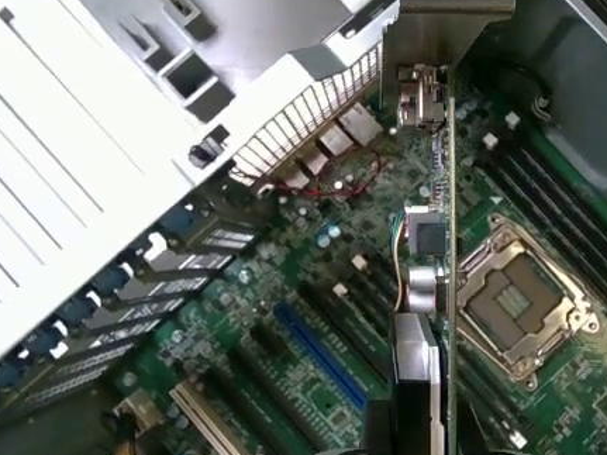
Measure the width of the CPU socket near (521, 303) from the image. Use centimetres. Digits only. 8.3
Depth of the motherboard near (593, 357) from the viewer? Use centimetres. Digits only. 35.9
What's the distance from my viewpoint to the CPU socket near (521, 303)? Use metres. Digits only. 0.361
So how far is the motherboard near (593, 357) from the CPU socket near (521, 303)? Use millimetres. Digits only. 58
